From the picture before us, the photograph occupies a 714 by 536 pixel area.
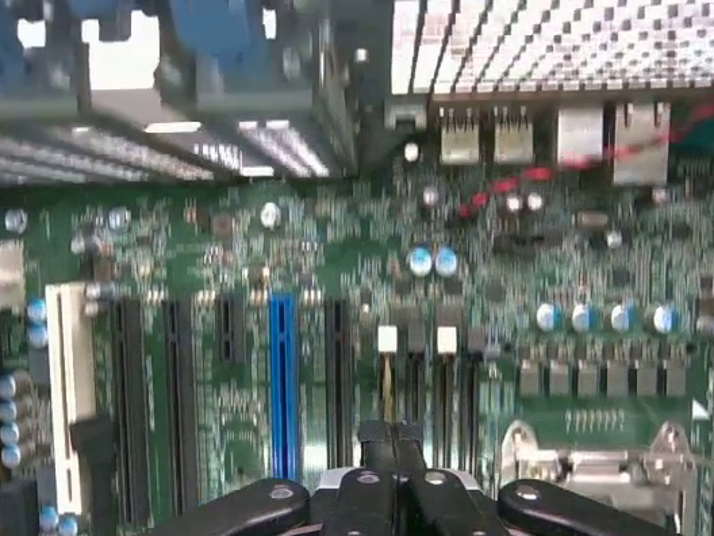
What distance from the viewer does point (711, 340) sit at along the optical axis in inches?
7.68

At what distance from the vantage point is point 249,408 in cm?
20.7

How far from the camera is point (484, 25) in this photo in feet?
0.35

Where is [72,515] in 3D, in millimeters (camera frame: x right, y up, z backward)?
(-114, -99, -208)

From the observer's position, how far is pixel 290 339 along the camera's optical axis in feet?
0.65

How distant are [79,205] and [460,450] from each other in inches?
6.90

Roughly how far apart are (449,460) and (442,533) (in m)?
0.12

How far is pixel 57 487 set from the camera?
0.20 m

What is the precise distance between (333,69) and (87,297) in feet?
0.47

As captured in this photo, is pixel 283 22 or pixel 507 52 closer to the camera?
pixel 283 22

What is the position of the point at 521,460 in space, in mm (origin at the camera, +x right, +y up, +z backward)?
(62, -73, -199)

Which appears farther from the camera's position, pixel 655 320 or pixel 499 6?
pixel 655 320

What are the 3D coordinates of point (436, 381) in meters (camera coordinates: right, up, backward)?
(0.030, -0.042, -0.199)

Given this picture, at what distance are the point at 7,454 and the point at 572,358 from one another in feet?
0.73

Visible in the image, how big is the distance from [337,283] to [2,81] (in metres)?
0.13

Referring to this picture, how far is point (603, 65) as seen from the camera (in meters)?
0.14

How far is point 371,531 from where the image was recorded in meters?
0.09

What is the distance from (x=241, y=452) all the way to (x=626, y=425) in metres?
0.15

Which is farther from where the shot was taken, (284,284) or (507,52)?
(284,284)

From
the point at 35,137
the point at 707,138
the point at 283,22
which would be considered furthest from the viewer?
the point at 707,138

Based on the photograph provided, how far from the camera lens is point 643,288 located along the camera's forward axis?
19.5cm

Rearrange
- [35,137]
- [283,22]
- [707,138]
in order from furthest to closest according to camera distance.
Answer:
[707,138]
[35,137]
[283,22]

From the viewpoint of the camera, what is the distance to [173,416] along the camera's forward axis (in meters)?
0.21
